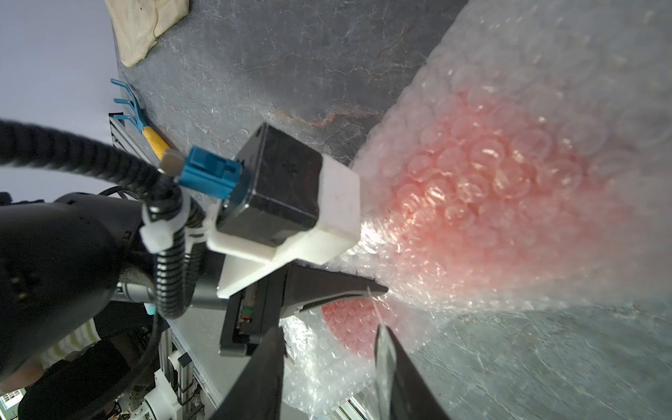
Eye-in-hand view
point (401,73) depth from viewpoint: 18 cm.
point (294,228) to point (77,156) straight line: 6 cm.
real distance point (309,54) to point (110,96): 58 cm.
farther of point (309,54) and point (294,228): Point (309,54).
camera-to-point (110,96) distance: 54 cm.
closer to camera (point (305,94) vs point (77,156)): Point (77,156).
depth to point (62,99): 49 cm.
